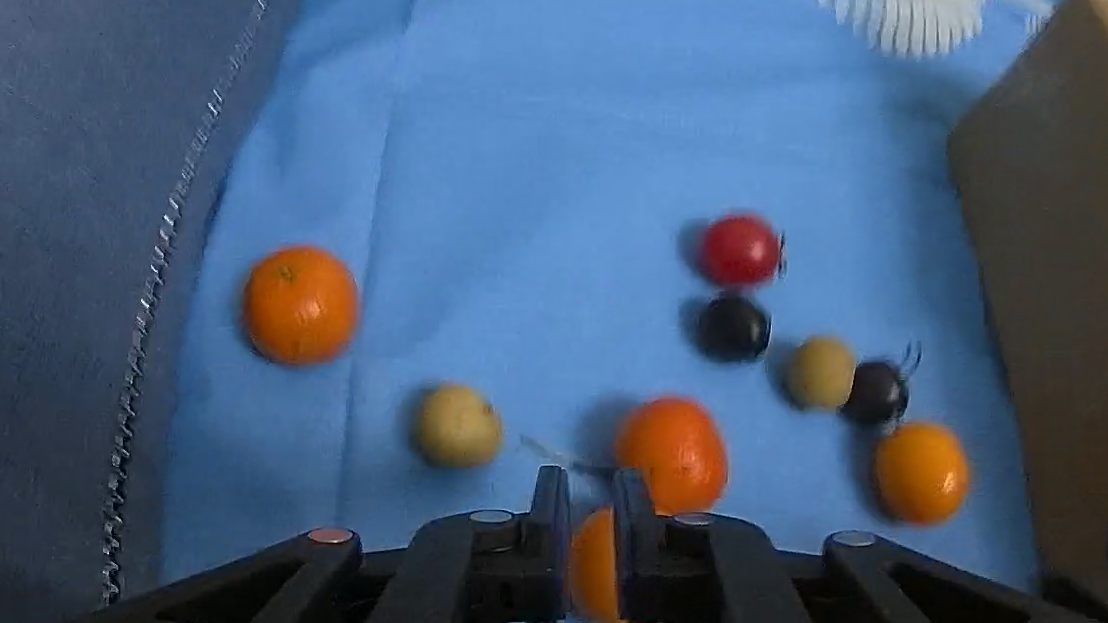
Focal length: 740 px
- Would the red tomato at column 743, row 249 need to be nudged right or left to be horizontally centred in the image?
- left
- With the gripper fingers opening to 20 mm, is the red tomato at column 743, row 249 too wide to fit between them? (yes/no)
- yes
